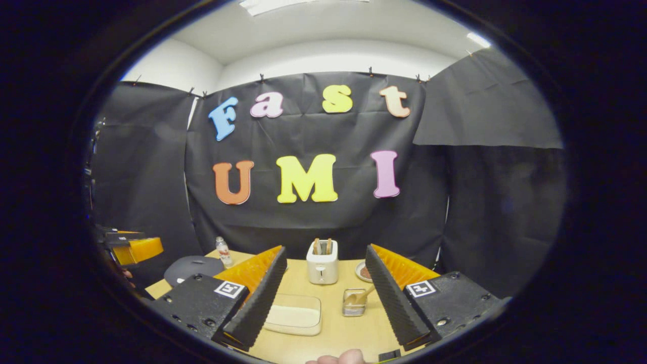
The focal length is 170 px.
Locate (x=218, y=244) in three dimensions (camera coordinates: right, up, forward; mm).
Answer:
(-523, -331, 630)

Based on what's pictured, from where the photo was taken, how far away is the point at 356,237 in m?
0.921

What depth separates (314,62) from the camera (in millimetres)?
1036

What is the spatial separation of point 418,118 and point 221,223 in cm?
160.7

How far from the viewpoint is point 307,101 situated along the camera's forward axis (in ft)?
3.120

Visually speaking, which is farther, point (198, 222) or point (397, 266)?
point (198, 222)

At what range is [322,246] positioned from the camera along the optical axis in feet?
2.311

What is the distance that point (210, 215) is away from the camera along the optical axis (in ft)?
2.944

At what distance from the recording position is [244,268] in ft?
0.309

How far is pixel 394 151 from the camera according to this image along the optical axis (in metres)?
0.935

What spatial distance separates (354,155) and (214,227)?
1090 millimetres

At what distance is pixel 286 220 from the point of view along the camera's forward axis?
0.928m

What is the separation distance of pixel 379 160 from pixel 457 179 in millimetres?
543

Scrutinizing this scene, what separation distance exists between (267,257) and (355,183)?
854 millimetres

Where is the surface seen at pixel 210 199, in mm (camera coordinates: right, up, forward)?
(-771, -107, 897)

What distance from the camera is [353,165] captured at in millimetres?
952

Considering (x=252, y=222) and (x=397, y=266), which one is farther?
(x=252, y=222)

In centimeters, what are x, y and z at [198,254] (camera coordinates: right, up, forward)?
(-93.8, -58.2, 83.5)

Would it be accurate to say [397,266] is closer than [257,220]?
Yes

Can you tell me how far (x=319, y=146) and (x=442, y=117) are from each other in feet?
2.884

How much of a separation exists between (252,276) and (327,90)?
1.207m
